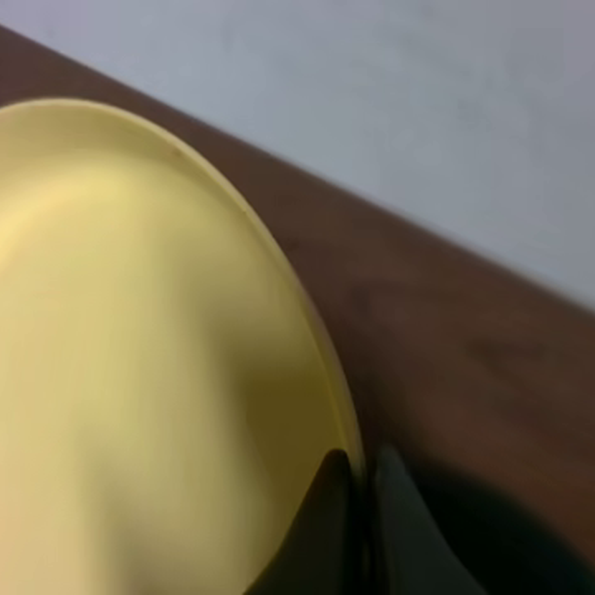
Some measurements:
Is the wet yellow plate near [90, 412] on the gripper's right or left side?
left
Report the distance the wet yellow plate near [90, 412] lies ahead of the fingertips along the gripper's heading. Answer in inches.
~1.4 inches
